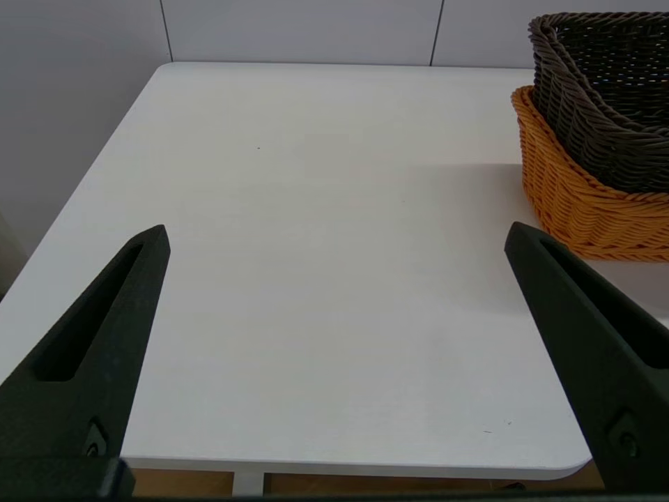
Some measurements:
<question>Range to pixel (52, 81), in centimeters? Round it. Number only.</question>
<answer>67</answer>
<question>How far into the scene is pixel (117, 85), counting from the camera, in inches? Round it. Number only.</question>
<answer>27</answer>
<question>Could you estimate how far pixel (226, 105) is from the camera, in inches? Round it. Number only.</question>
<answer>23</answer>
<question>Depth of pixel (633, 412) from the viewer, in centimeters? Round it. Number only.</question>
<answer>8</answer>
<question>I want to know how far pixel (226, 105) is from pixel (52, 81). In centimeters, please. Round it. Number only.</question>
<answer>32</answer>
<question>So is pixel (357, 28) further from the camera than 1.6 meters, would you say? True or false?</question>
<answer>false</answer>
